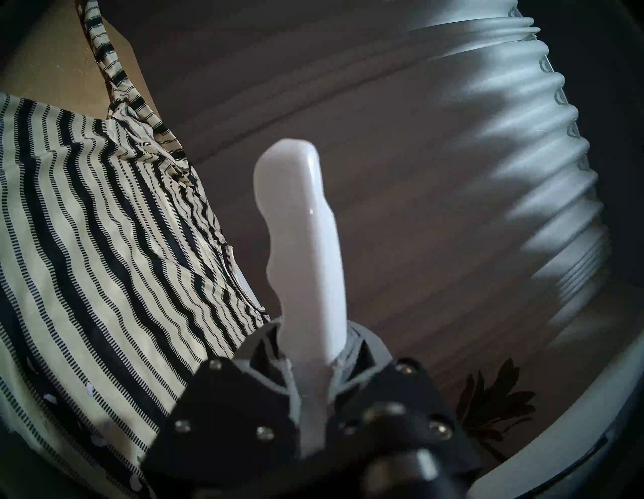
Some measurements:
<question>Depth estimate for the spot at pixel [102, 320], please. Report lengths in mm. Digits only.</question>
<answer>149</answer>
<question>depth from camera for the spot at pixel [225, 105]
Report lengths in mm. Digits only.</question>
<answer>962</answer>
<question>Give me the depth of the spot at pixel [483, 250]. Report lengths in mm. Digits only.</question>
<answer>1200</answer>
